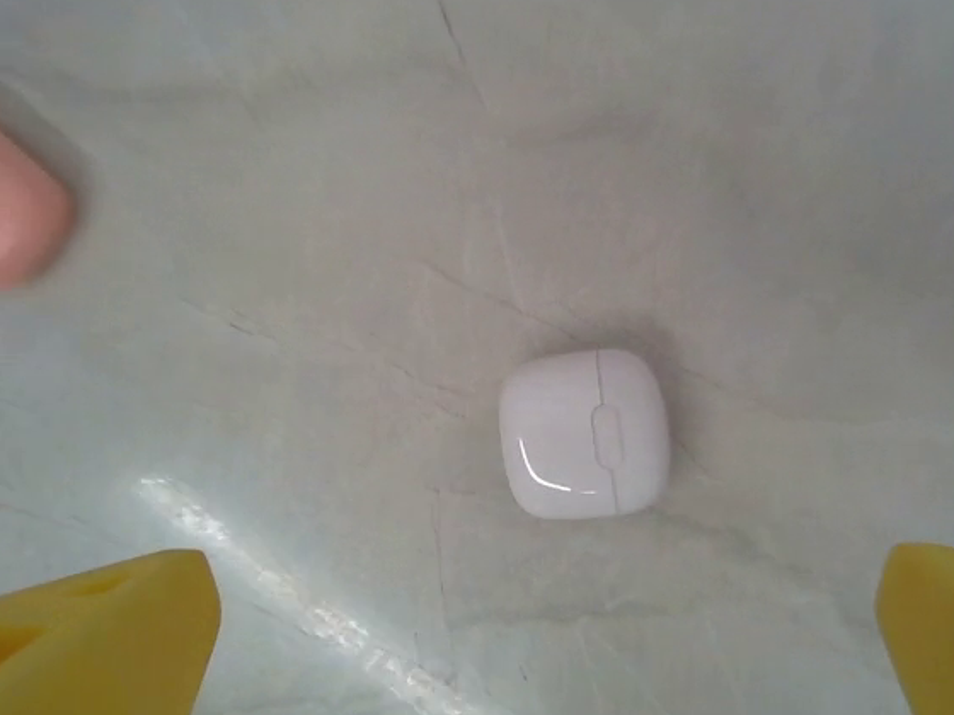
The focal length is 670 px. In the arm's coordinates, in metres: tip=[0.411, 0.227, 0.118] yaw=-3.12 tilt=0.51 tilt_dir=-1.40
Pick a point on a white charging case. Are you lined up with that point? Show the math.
White charging case: pixel (583, 421)
Where the gripper would land: (573, 474)
Gap right in the image ~ 0.003 m
Gap up in the image ~ 0.014 m
Image right, in the arm's axes = (cos(yaw), sin(yaw)) = (cos(-3.12), sin(-3.12)) = (-1.000, -0.022)
Image up, in the arm's axes = (-sin(yaw), cos(yaw)) = (0.022, -1.000)
Move = gap right * image right + gap up * image up = 0.003 * (-1.000, -0.022) + 0.014 * (0.022, -1.000) = (-0.003, -0.014) m
Target = tip + move = (0.411, 0.227) + (-0.003, -0.014) = (0.408, 0.213) m
Length of the move = sqrt((-0.003)**2 + (-0.014)**2) = 0.014 m
Lined up (within 0.02 m)? 0.014 < 0.02, so yes
